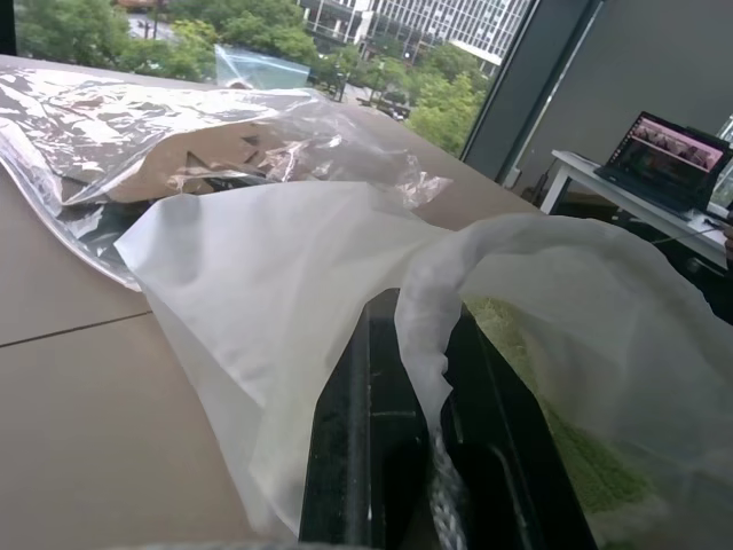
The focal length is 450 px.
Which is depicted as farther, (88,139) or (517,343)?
(88,139)

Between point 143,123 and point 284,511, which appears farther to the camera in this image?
point 143,123

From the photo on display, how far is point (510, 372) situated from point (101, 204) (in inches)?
9.77

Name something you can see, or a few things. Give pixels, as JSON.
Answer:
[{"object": "towel", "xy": [549, 413]}, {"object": "clear plastic bag", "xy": [149, 127]}]

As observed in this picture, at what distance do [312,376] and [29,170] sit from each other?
250 mm

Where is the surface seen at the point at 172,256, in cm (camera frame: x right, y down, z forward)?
(-8.0, -0.9, 18.6)

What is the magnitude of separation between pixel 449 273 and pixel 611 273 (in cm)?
4.0

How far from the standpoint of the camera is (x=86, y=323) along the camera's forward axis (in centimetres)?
18.4

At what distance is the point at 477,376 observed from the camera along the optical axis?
6.3 cm

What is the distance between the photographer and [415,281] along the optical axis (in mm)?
70

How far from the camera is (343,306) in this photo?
104mm

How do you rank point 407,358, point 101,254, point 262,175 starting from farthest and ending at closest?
point 262,175 → point 101,254 → point 407,358

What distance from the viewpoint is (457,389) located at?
6.2 cm

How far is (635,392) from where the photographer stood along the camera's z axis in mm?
87

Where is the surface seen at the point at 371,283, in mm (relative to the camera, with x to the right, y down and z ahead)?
(1, 1, 103)

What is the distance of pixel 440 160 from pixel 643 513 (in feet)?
1.837

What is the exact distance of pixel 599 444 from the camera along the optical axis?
8.6cm

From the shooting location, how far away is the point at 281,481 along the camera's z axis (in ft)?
0.287
